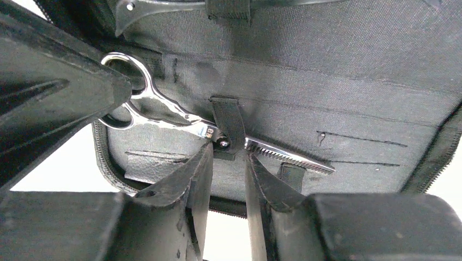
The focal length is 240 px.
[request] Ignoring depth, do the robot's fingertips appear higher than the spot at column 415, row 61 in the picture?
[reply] No
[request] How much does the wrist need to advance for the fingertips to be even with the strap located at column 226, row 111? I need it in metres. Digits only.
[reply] 0.012
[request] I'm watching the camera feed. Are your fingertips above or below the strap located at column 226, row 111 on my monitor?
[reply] Below
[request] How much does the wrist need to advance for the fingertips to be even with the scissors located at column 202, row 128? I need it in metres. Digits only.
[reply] 0.009
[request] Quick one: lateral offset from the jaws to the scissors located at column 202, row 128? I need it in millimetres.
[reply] left: 14
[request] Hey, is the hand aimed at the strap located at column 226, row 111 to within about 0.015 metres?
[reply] No
